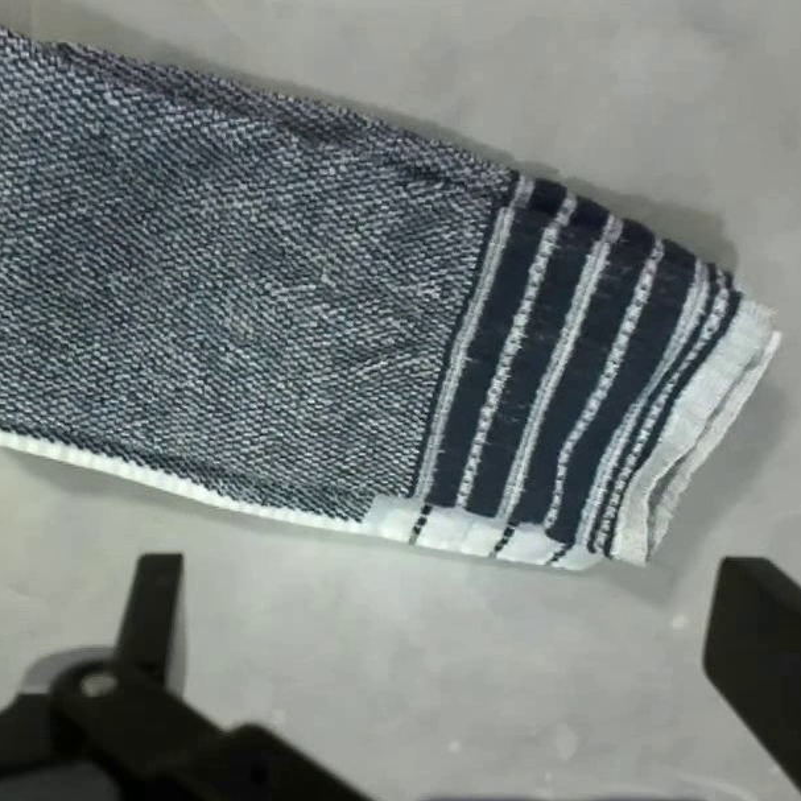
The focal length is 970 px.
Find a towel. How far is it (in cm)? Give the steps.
Location: (263, 308)
Opposite edges: (270, 516), (373, 119)
Apparent size = √((373 − 270)² + (516 − 119)²) = 410 px
Actual size ≈ 17.1 cm
Distance = focal length × actual size / apparent size = 970 × 17.1 / 410 = 40.5 cm
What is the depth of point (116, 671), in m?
0.12
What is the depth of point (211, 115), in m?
0.36
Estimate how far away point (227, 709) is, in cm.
50.4
